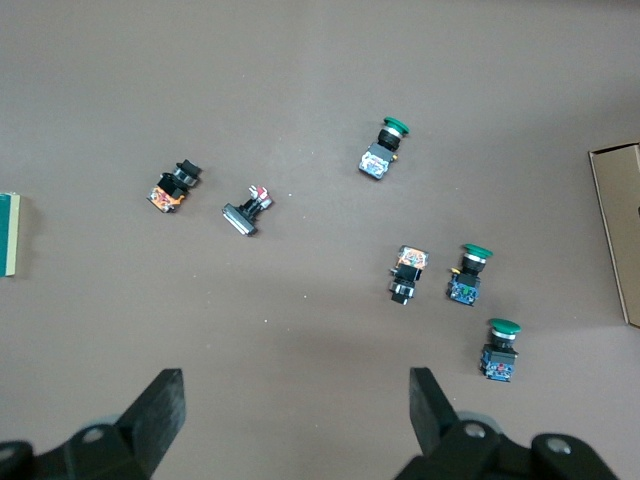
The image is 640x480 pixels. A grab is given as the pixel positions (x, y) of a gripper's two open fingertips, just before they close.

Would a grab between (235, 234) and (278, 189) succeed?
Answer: Yes

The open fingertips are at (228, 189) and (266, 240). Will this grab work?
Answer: Yes

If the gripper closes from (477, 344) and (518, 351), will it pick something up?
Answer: Yes

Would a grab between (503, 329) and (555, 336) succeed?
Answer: No

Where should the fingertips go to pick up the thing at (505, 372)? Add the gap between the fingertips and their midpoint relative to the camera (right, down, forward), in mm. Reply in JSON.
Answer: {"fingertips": [[468, 344], [526, 357]], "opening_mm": 81, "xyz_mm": [240, 150, 527]}

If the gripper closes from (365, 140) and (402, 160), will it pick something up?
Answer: Yes

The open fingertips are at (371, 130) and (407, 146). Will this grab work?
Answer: Yes

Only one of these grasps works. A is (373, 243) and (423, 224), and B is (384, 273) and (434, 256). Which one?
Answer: B

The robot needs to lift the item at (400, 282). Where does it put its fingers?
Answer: [[386, 268], [424, 280]]

